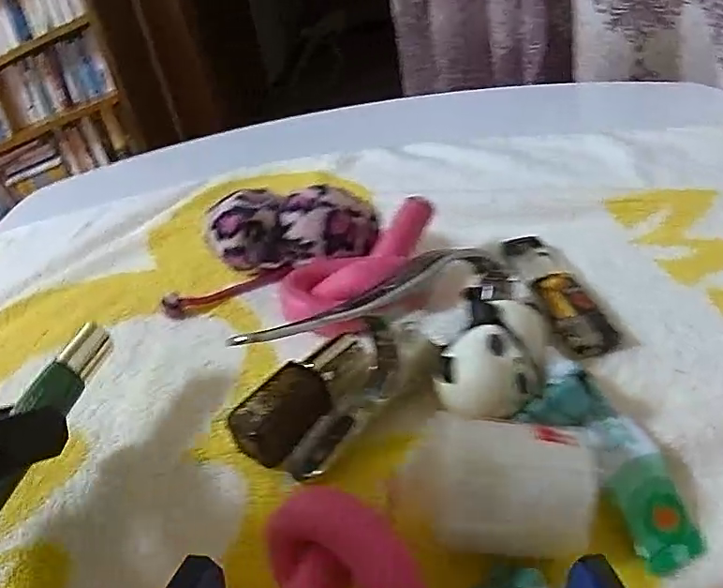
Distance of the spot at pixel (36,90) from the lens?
143.2cm.

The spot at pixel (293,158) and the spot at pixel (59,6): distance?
133.4cm.

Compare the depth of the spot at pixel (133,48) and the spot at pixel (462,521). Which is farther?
The spot at pixel (133,48).

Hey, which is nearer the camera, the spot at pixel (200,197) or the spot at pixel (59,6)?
The spot at pixel (200,197).

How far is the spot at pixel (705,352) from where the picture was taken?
19.8cm.

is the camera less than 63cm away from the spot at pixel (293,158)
Yes.

